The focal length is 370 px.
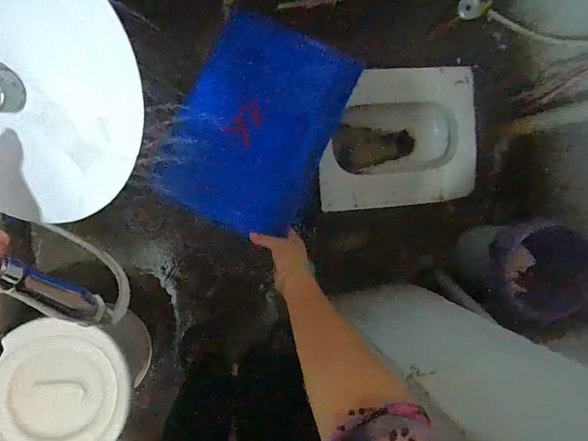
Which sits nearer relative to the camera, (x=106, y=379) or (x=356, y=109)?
(x=106, y=379)

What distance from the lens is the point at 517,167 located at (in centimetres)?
112.6

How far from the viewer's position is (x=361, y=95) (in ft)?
3.98

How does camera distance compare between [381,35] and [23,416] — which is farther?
[381,35]

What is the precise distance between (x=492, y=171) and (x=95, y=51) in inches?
48.40

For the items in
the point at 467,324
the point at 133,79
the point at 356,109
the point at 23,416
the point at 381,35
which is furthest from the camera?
the point at 356,109

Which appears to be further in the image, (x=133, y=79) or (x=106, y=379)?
(x=106, y=379)

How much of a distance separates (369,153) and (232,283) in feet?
2.17

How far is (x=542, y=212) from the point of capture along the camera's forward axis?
1.02 metres

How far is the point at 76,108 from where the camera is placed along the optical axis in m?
0.25

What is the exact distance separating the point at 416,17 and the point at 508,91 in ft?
1.19

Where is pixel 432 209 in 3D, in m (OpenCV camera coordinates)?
(0.393, -0.031, 1.075)

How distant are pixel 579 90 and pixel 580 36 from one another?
13.3 centimetres

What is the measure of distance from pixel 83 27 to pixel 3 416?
2.767ft

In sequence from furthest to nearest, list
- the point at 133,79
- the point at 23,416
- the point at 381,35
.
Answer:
the point at 381,35, the point at 23,416, the point at 133,79

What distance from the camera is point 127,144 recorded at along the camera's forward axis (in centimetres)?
25.1

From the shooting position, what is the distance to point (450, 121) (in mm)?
1234

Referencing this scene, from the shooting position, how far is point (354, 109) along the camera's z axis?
1225mm

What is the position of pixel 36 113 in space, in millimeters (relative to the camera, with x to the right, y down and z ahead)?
(-183, -76, 252)

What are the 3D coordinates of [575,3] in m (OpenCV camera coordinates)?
(0.693, -0.537, 0.951)

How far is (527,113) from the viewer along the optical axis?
109.6cm

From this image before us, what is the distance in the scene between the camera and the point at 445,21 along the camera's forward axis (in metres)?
1.08

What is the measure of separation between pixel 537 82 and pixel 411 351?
826mm
